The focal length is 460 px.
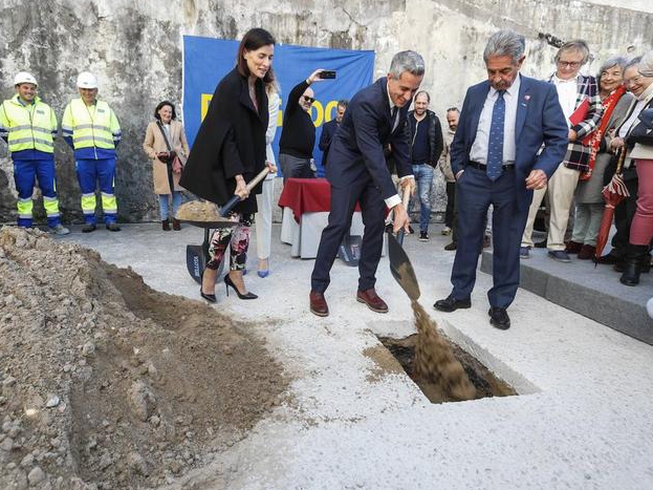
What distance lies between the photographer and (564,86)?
4.00m

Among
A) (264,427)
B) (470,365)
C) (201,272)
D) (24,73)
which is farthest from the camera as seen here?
(24,73)

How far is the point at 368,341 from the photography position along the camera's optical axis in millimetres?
2832

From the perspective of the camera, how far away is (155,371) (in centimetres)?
204

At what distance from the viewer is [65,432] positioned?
1.61m

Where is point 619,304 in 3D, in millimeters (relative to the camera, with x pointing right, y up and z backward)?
(1941, -396, -3053)

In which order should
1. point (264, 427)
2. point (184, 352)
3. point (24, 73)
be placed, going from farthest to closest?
point (24, 73), point (184, 352), point (264, 427)

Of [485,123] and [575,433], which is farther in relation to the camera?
[485,123]

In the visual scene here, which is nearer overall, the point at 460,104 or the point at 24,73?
the point at 24,73

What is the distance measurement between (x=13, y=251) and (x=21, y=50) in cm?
429

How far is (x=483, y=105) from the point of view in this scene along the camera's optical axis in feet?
10.3

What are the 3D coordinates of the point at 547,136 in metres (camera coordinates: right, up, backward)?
(1.41, 0.69, -2.97)

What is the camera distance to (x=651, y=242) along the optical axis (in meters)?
3.23

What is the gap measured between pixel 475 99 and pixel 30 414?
3.03m

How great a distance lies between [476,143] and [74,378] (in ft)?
8.92

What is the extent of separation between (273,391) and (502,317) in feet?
5.65

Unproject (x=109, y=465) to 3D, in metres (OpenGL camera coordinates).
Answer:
(-0.76, -0.77, -1.60)

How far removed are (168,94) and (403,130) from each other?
4.17m

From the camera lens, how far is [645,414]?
2.10 metres

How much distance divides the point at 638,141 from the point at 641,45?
6.64 meters

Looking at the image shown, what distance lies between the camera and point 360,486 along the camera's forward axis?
160 cm

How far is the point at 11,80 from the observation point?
5715 mm

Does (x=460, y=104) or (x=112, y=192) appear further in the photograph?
(x=460, y=104)
